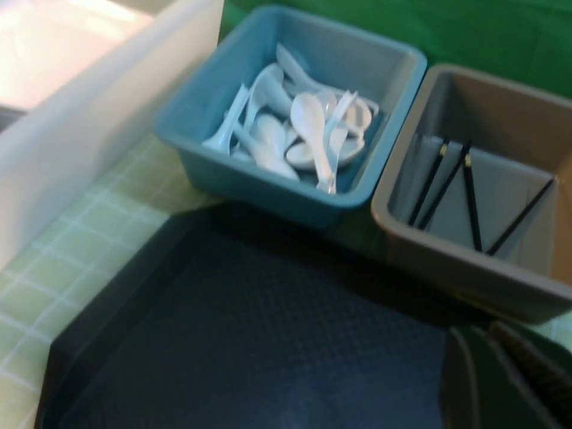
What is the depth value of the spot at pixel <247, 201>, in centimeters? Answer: 55.9 cm.
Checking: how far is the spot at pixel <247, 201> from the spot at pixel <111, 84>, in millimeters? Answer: 171 mm.
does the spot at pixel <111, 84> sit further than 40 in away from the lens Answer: No.
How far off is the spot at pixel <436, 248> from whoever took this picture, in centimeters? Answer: 44.5 cm.
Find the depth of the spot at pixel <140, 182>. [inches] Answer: 23.8 in.
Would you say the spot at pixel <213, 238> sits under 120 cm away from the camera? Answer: Yes.
